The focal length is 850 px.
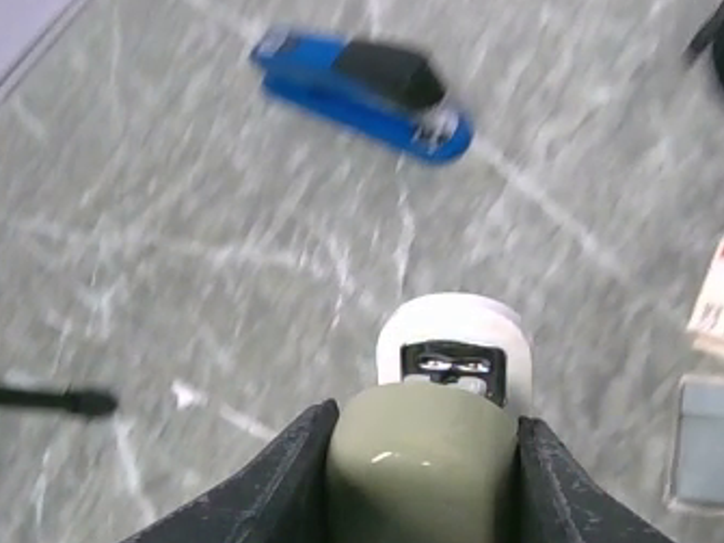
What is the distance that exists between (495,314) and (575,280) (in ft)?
0.89

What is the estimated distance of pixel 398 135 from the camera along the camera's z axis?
49.4 cm

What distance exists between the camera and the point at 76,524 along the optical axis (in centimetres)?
44.6

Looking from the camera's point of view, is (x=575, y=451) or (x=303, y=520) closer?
(x=303, y=520)

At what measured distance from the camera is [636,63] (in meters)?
0.47

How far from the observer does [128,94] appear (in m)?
0.61

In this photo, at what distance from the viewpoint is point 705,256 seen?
396 millimetres

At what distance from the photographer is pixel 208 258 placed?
51.0 centimetres

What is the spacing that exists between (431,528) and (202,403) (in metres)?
0.35

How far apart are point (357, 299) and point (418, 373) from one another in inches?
11.84

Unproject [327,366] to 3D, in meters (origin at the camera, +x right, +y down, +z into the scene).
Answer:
(-0.017, 0.050, 0.442)

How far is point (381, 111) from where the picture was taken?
0.50 metres

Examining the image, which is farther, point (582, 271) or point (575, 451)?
point (582, 271)

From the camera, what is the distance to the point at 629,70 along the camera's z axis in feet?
1.55

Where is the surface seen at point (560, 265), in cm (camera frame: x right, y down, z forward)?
(10.1, -0.3, 42.3)

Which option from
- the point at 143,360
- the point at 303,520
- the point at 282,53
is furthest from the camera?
the point at 282,53

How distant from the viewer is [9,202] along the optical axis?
1.962ft

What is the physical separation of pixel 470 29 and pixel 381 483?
1.496 feet

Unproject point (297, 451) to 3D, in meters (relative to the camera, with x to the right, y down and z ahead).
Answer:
(-0.009, 0.026, 0.123)

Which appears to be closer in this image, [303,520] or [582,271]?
[303,520]

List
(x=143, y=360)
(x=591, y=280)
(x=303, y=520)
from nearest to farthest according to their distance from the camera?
(x=303, y=520) → (x=591, y=280) → (x=143, y=360)

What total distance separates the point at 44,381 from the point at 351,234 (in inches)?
7.71

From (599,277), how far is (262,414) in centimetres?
18.5
